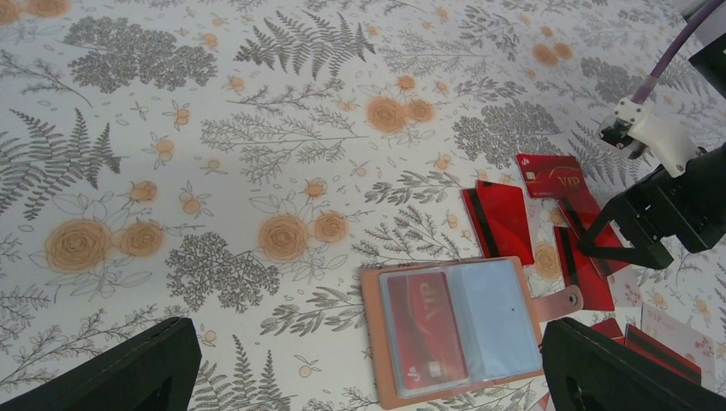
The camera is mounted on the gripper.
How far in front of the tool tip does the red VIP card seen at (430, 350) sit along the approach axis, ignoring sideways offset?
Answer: 14.4 cm
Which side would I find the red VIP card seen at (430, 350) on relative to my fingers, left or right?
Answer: right
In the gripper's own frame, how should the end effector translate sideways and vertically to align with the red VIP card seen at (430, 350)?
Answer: 4.8 cm right, then 15.6 cm down
